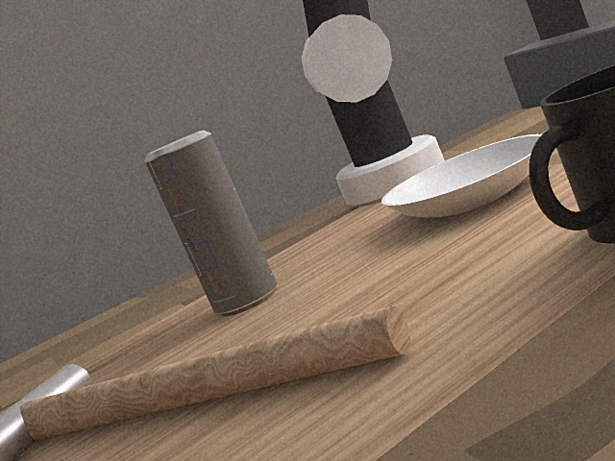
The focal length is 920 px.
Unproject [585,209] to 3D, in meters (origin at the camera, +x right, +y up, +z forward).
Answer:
(0.146, 0.011, 0.481)

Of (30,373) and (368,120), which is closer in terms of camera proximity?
(30,373)

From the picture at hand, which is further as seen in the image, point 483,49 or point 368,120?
point 483,49

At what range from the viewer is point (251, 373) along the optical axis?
0.48 m

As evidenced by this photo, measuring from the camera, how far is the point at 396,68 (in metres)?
3.96

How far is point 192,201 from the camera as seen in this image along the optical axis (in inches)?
26.08

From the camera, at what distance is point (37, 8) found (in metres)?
4.00

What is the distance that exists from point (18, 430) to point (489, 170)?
1.375 feet

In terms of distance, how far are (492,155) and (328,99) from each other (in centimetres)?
19.7

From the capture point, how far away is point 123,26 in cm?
399.1

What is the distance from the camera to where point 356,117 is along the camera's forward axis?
87.5 centimetres

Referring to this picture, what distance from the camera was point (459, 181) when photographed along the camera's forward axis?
2.516 ft

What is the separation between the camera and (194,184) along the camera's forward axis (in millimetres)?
661

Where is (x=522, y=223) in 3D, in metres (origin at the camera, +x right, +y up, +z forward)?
(0.141, 0.005, 0.600)

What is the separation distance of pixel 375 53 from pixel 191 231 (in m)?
0.28

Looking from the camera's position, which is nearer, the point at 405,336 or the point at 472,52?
the point at 405,336

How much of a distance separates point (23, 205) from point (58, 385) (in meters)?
3.77

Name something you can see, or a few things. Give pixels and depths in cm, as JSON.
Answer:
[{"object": "can", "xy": [211, 224], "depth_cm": 66.6}, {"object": "hammer", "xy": [199, 377], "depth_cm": 50.1}]
